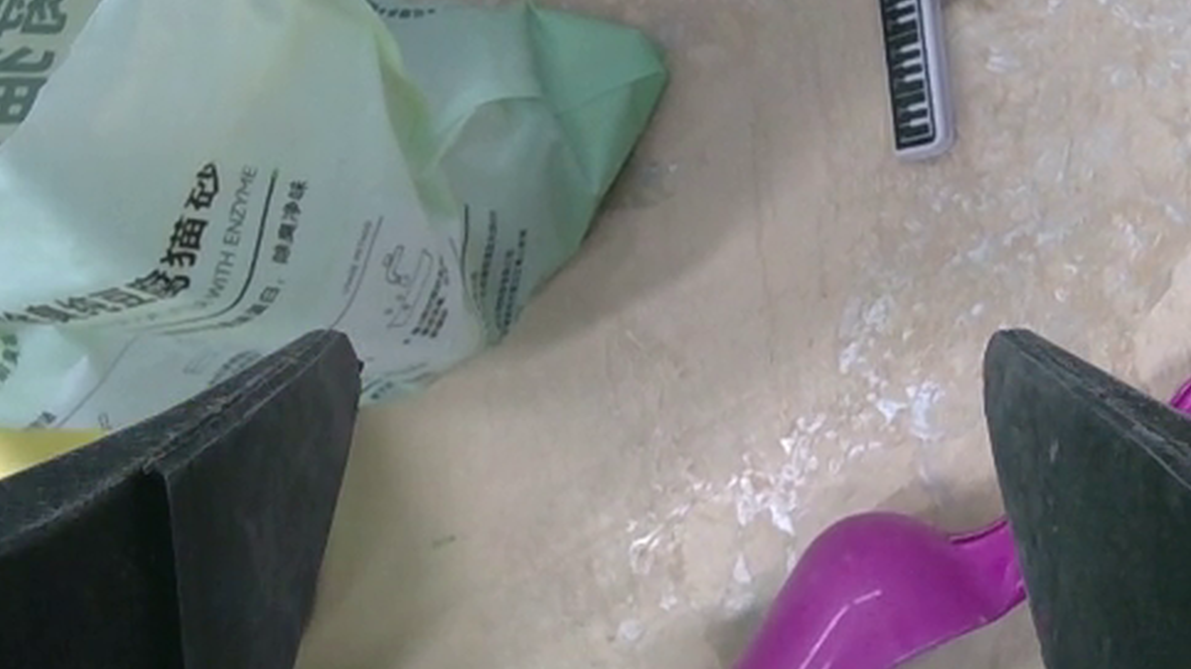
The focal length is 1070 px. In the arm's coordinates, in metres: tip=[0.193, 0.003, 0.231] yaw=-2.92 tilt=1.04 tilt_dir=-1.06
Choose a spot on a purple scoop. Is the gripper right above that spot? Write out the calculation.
Purple scoop: at (894, 584)
Where the gripper would land: (972, 334)
Offset right in the picture ~ -0.014 m
Offset up in the picture ~ -0.073 m
Picture right, in the arm's axes = (cos(yaw), sin(yaw)) = (cos(-2.92), sin(-2.92)) = (-0.976, -0.220)
Picture up, in the arm's axes = (-sin(yaw), cos(yaw)) = (0.220, -0.976)
Move = offset right * picture right + offset up * picture up = -0.014 * (-0.976, -0.220) + (-0.073) * (0.220, -0.976) = (-0.002, 0.074) m
Target = tip + move = (0.193, 0.003) + (-0.002, 0.074) = (0.191, 0.077) m
Length of the move = sqrt((-0.002)**2 + 0.074**2) = 0.074 m
Lined up (within 0.02 m)? 0.074 >= 0.02, so no
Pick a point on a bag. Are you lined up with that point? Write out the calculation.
Bag: at (134, 151)
Where the gripper would land: (972, 334)
Offset right in the picture ~ -0.125 m
Offset up in the picture ~ 0.037 m
Picture right, in the arm's axes = (cos(yaw), sin(yaw)) = (cos(-2.92), sin(-2.92)) = (-0.976, -0.220)
Picture up, in the arm's axes = (-sin(yaw), cos(yaw)) = (0.220, -0.976)
Move = offset right * picture right + offset up * picture up = -0.125 * (-0.976, -0.220) + 0.037 * (0.220, -0.976) = (0.130, -0.009) m
Target = tip + move = (0.193, 0.003) + (0.130, -0.009) = (0.323, -0.006) m
Length of the move = sqrt(0.130**2 + (-0.009)**2) = 0.130 m
Lined up (within 0.02 m)? 0.130 >= 0.02, so no
